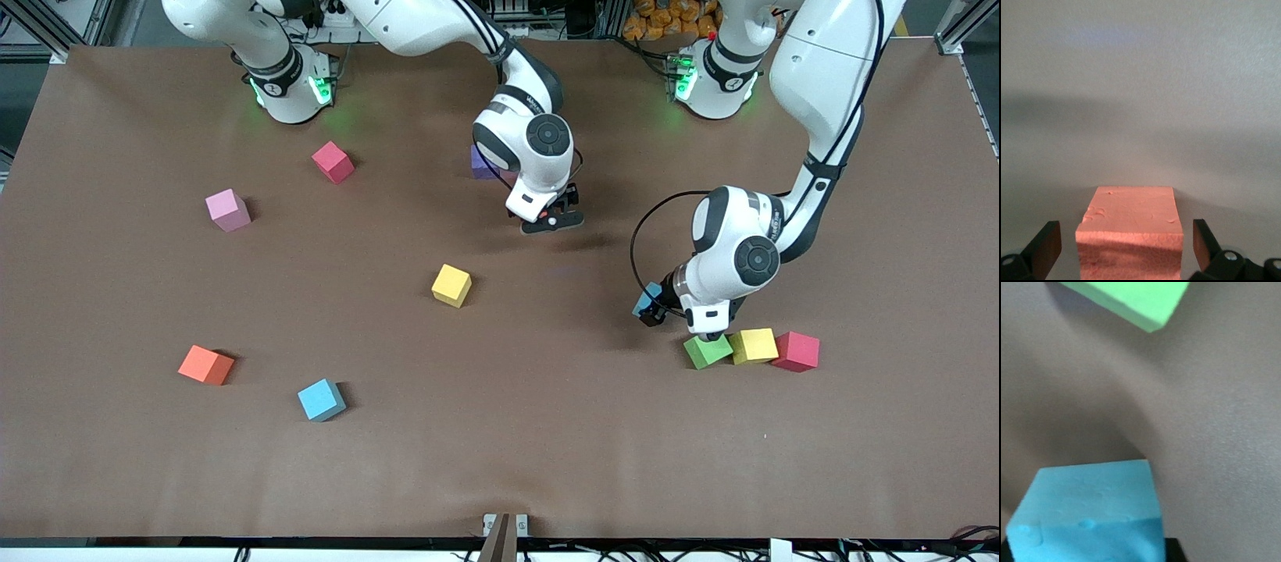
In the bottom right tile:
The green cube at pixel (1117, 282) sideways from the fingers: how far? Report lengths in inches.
Right: 0.5 inches.
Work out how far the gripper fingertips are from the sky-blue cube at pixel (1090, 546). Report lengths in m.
0.050 meters.
